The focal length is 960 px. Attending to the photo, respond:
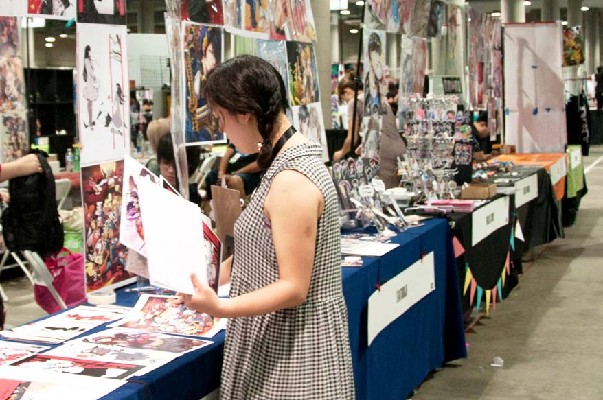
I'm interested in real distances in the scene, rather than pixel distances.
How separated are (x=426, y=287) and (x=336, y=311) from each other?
7.59 ft

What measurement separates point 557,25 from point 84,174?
804cm

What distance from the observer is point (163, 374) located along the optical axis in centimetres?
228

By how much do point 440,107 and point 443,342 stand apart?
1496mm

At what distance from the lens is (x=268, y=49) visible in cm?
450

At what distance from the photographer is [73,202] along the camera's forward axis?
8.21 m

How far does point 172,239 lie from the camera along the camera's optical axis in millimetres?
2070

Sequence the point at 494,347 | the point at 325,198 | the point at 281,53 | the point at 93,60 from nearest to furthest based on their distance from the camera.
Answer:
1. the point at 325,198
2. the point at 93,60
3. the point at 281,53
4. the point at 494,347

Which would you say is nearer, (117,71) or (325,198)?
(325,198)

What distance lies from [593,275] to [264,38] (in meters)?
4.26

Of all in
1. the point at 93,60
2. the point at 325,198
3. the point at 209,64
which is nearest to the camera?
the point at 325,198

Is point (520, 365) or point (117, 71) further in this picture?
point (520, 365)

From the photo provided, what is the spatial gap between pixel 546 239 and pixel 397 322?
4.61 meters

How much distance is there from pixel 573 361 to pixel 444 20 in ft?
11.7

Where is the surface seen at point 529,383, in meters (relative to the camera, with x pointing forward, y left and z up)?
(4.98, -1.12, -0.90)

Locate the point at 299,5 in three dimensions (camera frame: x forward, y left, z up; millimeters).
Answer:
(4991, 12, 1024)

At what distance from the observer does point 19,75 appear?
4044 millimetres

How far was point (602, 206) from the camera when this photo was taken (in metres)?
12.0

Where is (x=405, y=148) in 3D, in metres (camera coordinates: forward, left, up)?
(6.48, -0.68, 0.35)

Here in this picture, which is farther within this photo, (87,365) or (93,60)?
(93,60)

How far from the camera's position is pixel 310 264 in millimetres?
2133

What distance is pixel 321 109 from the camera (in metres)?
5.34

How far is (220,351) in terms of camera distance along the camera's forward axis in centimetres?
260
